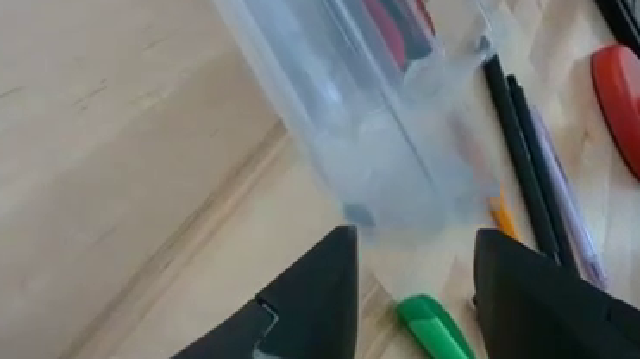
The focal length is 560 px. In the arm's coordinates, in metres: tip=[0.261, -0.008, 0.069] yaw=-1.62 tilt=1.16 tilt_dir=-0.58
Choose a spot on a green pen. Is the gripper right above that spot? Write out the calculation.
Green pen: at (428, 321)
Spot straight below the gripper: (188, 323)
Gap right in the picture ≈ 0.095 m
Gap up in the picture ≈ 0.018 m
Picture right, in the arm's axes = (cos(yaw), sin(yaw)) = (cos(-1.62), sin(-1.62)) = (-0.049, -0.999)
Picture up, in the arm's axes = (-sin(yaw), cos(yaw)) = (0.999, -0.049)
Move = gap right × picture right + gap up × picture up = 0.095 × (-0.049, -0.999) + 0.018 × (0.999, -0.049) = (0.013, -0.096) m
Target = tip + move = (0.261, -0.008) + (0.013, -0.096) = (0.274, -0.104) m
Length of the move = √(0.013² + (-0.096)²) = 0.097 m
Lined up (within 0.02 m)? 0.097 ≥ 0.02, so no
